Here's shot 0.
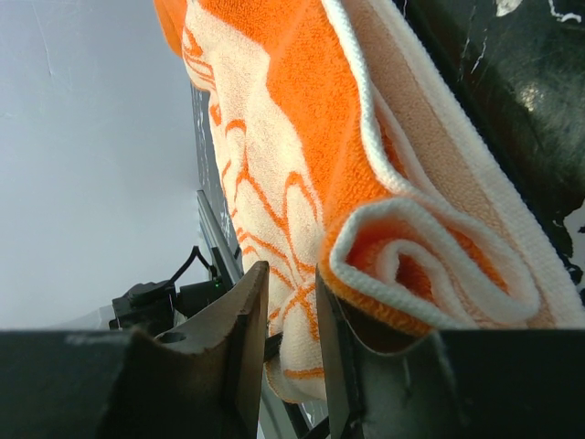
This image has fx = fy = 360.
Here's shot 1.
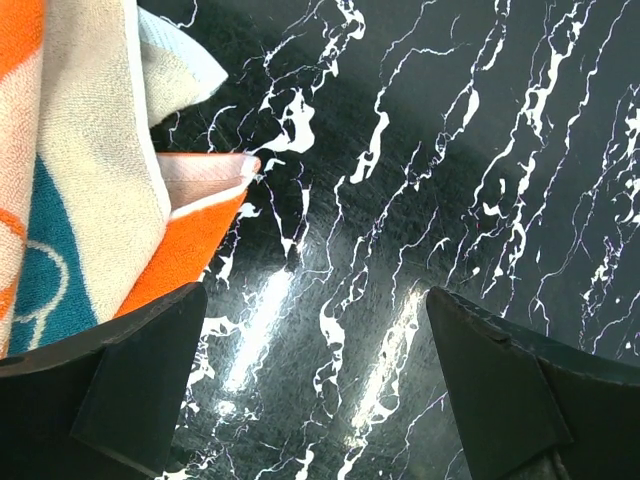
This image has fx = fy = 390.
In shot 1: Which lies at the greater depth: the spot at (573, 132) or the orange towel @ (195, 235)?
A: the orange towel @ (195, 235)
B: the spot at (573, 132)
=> B
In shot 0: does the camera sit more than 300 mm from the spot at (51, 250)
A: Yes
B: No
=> A
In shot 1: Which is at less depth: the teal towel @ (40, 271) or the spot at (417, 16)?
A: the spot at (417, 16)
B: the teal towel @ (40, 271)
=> B
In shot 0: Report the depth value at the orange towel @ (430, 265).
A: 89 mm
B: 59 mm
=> A
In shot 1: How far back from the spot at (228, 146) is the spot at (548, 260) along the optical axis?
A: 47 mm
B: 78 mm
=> B
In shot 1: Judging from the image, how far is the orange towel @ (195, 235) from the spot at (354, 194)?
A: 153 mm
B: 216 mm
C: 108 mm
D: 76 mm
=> C
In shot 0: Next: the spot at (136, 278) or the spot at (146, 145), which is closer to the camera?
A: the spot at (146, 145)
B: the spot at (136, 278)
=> A
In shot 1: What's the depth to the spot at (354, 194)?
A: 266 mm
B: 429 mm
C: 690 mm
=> A
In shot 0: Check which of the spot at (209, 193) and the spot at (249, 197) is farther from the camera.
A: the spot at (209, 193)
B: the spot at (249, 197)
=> A
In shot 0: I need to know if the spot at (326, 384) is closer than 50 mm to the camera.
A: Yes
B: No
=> B
